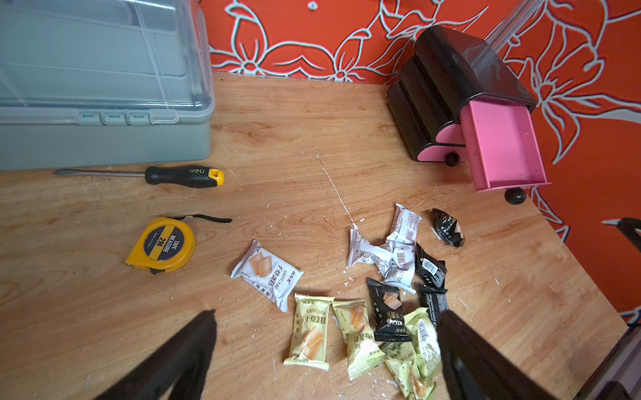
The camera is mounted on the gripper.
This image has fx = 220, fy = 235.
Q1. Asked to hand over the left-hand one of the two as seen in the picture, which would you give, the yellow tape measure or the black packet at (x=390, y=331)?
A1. The yellow tape measure.

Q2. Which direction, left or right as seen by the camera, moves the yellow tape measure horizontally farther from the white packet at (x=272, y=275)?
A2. Left.

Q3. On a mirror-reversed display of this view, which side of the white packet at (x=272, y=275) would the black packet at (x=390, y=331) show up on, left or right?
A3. Left.

